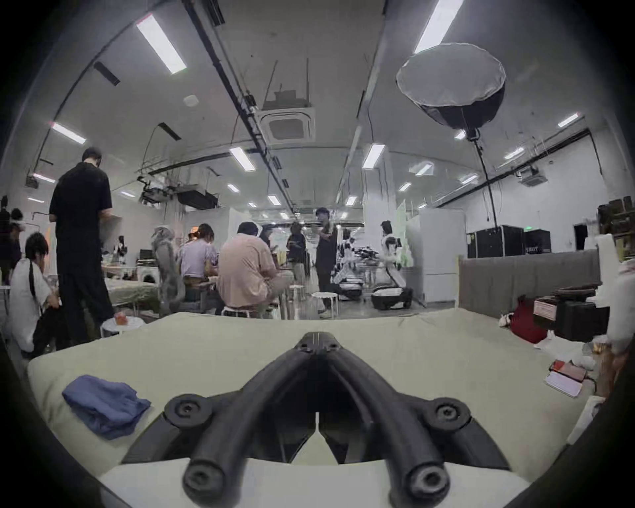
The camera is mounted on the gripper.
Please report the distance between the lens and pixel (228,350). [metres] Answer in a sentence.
The image puts pixel (228,350) at a depth of 0.61 metres.
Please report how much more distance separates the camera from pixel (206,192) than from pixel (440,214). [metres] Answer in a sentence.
The depth offset of pixel (206,192) relative to pixel (440,214) is 2.82 metres.
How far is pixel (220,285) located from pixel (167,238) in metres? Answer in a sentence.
Pixel (220,285) and pixel (167,238) sit about 0.64 metres from each other.
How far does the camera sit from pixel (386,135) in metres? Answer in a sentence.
Judging by eye, pixel (386,135) is 5.15 metres from the camera.
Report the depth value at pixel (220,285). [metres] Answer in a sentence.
Pixel (220,285) has a depth from the camera of 1.36 metres.
